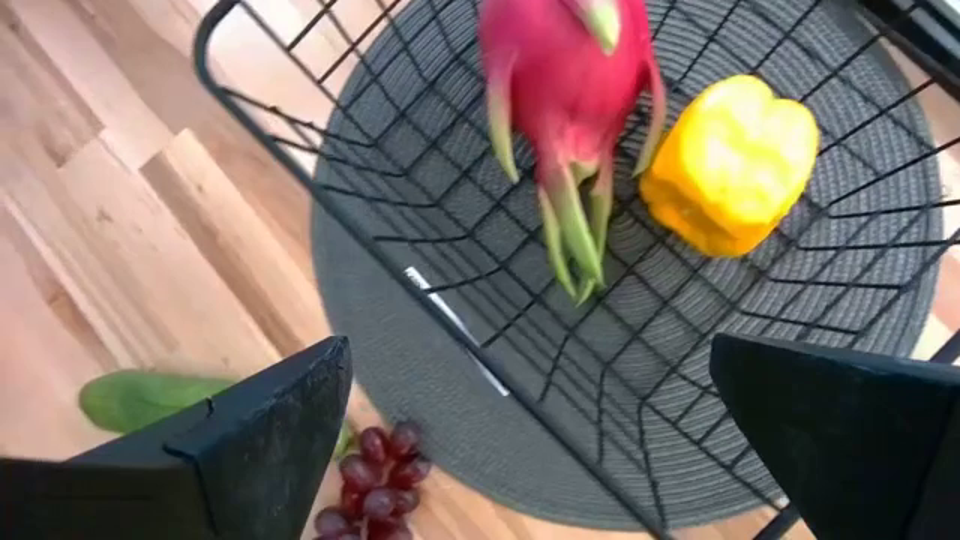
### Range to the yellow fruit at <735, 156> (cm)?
Around 22.6 cm.

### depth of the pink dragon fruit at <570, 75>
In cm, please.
Around 22.8 cm.

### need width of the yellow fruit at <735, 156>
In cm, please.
It's about 6.7 cm across.

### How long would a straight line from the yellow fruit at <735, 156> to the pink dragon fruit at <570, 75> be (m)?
Estimated: 0.086 m.

